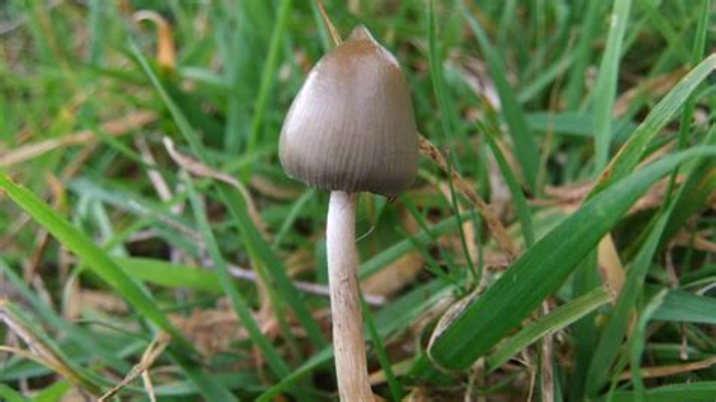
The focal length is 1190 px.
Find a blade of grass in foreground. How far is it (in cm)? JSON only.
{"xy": [547, 325], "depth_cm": 9.4}
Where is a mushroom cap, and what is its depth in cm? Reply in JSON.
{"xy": [352, 123], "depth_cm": 8.6}
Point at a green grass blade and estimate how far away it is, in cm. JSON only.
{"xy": [239, 213], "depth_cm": 11.2}
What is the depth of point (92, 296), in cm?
13.0
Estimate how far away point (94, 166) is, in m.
0.151
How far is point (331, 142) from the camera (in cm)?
8.6
